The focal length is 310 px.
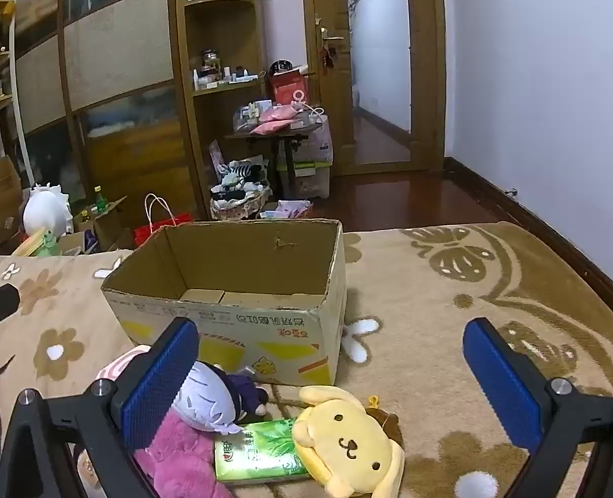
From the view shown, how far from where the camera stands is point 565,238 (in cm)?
99.4

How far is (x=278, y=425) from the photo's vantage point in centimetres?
22.8

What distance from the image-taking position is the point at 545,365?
0.803 feet

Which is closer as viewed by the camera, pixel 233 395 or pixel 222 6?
pixel 233 395

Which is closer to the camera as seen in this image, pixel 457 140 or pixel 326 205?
pixel 326 205

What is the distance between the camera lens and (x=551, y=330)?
281mm

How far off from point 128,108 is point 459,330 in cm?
166.2

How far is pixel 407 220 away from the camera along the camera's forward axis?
1.514 metres

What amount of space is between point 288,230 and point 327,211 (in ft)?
4.268

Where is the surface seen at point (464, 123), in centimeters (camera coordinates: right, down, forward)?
(101.2, -80.3, 171.3)

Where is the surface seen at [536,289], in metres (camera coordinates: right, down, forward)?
(0.317, 0.063, 0.348)

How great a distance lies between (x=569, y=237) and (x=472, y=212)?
2.035 feet

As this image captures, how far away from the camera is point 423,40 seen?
5.154ft

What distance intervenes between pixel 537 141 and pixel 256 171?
136.7 cm

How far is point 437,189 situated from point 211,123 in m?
1.385

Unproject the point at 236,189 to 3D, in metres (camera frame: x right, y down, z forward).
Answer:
(-0.319, -0.266, 1.377)

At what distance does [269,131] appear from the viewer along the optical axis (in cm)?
114.0

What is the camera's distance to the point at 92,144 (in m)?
1.323

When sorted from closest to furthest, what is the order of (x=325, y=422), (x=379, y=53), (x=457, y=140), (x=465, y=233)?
(x=325, y=422)
(x=465, y=233)
(x=379, y=53)
(x=457, y=140)

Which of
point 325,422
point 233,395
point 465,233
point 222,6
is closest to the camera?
point 325,422

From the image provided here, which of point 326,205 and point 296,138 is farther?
point 326,205

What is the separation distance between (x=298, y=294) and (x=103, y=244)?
1112 millimetres

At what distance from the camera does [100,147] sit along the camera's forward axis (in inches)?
52.81
